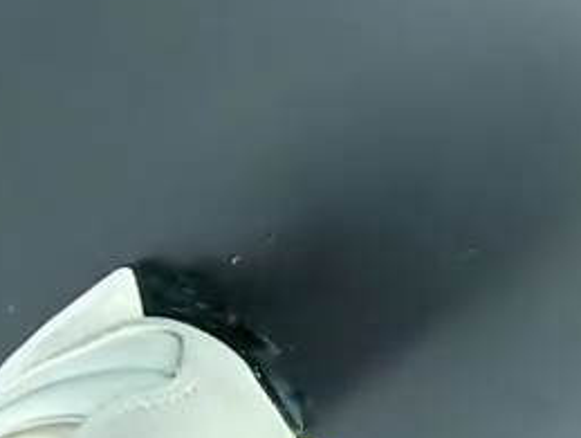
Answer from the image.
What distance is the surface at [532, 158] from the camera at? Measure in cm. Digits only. 20.3
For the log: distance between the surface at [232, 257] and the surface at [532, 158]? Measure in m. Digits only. 0.146
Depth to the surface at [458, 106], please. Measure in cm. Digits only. 19.7
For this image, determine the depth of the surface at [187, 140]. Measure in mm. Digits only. 174
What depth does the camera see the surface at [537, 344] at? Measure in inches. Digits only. 7.8
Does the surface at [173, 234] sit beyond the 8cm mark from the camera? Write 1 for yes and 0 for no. 1
